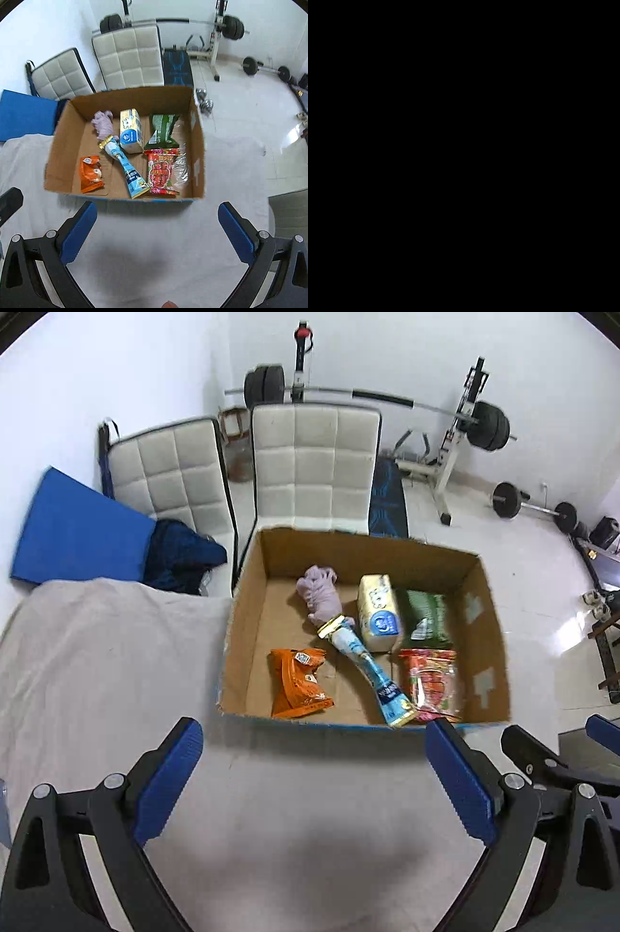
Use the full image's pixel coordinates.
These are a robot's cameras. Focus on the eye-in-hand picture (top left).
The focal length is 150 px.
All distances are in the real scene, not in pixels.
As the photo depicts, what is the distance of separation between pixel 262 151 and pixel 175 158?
0.899 feet

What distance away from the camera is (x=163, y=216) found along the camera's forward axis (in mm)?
308

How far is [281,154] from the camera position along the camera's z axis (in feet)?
3.338

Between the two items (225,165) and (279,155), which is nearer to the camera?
(225,165)

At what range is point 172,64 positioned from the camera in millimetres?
1294

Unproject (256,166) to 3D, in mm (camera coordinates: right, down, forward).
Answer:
(276, 30, 327)

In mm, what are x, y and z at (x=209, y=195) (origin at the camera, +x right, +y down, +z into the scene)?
(128, 94, 313)

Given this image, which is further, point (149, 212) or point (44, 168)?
point (44, 168)

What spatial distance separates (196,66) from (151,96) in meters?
1.634

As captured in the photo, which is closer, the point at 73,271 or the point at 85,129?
the point at 73,271

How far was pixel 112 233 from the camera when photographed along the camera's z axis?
29.7 cm

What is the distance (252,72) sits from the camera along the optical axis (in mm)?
1339

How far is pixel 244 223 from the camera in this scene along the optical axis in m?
0.072

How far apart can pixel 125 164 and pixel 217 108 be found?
4.050ft

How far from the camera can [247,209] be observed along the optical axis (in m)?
0.286

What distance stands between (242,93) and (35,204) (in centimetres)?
188.7

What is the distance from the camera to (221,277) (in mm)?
226
